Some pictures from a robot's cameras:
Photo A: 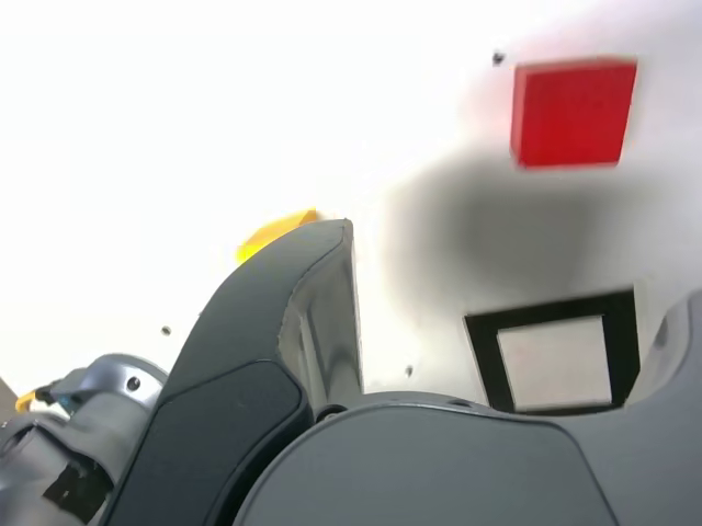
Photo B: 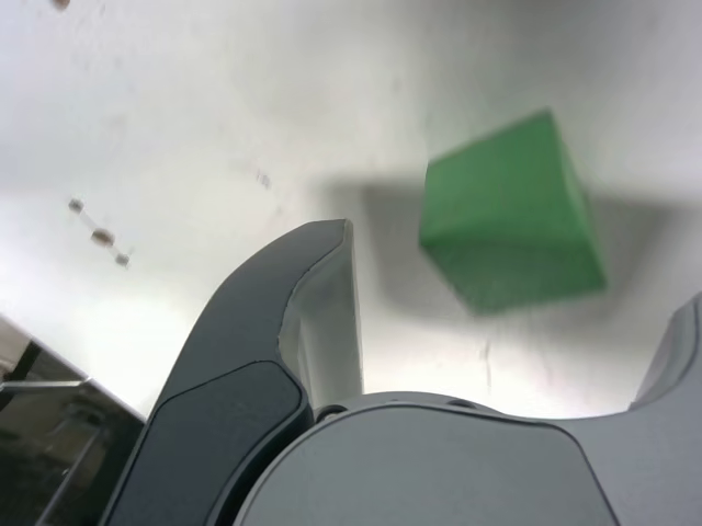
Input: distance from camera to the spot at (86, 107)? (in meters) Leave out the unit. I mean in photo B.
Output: 0.156
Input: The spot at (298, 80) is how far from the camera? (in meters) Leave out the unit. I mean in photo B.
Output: 0.132
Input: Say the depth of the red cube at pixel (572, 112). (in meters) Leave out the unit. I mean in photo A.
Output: 0.170
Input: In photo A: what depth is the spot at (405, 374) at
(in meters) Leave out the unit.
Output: 0.312
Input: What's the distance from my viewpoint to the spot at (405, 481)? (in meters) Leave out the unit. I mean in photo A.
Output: 0.052
